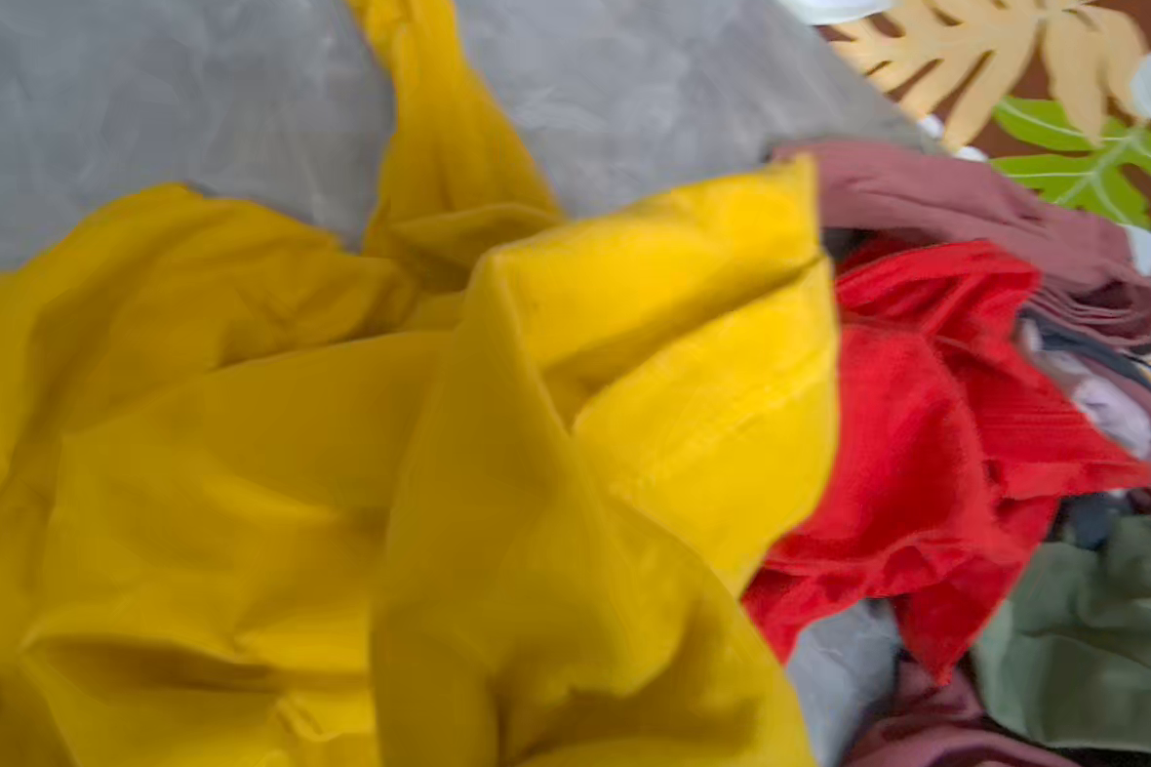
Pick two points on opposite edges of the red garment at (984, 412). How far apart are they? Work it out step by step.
Real span ≈ 18.8 cm
Edge pixels: (913, 655), (1028, 264)
Apparent span = √((1028 − 913)² + (655 − 264)²) = 408 px
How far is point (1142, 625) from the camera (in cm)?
31.8
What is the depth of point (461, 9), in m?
0.35
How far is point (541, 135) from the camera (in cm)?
35.2
